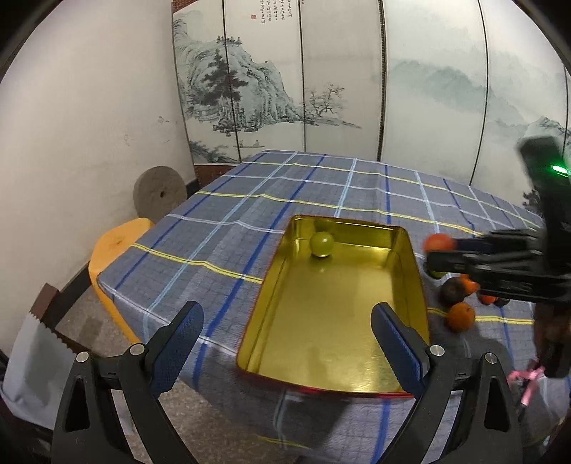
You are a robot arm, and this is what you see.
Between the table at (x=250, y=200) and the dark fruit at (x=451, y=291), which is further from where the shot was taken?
table

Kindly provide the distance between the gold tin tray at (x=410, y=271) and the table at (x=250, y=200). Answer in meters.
0.349

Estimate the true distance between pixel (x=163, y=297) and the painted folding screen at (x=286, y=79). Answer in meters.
1.261

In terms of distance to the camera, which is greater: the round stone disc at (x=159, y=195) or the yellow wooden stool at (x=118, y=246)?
round stone disc

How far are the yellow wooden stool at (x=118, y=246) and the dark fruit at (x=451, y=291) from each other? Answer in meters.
0.919

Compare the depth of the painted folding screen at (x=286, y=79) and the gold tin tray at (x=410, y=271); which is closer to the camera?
gold tin tray

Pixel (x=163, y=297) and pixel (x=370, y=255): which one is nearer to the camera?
pixel (x=163, y=297)

